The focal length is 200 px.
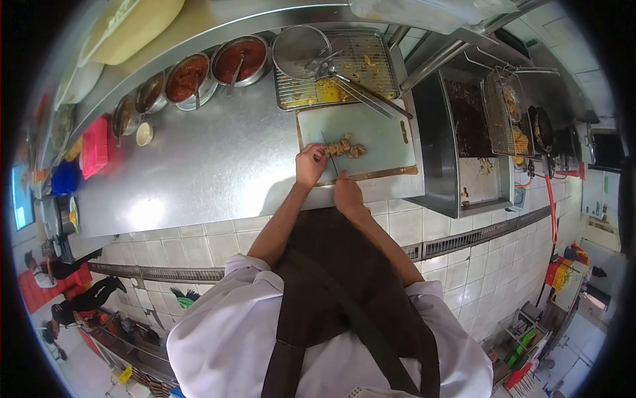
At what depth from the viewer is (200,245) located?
1551 mm

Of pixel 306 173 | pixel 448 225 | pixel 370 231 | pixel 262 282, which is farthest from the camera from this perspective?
pixel 448 225

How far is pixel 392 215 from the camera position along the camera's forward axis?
154.2 cm

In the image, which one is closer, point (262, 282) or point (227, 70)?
point (262, 282)

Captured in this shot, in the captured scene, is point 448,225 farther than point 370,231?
Yes

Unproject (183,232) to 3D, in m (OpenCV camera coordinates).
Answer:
(-1.294, 0.241, 1.556)

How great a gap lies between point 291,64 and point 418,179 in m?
0.57

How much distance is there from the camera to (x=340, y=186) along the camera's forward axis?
548 mm

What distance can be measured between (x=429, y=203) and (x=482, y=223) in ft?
4.52

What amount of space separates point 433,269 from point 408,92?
1621 mm

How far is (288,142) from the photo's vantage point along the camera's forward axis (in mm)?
605

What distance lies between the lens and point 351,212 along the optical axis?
51.6 cm

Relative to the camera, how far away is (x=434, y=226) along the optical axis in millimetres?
1562

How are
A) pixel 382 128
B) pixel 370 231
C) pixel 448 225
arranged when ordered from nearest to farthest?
pixel 370 231
pixel 382 128
pixel 448 225

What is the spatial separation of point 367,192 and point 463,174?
0.46 metres

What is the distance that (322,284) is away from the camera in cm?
28.6

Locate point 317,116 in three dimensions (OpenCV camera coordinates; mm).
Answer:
(-16, -277, 587)

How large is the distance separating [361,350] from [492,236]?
2277 millimetres

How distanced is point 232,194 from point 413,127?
0.65 metres

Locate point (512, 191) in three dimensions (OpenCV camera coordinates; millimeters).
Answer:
(889, -73, 638)

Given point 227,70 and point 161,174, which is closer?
point 227,70

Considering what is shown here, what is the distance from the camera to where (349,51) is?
1.768 ft

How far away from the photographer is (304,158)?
21.07 inches
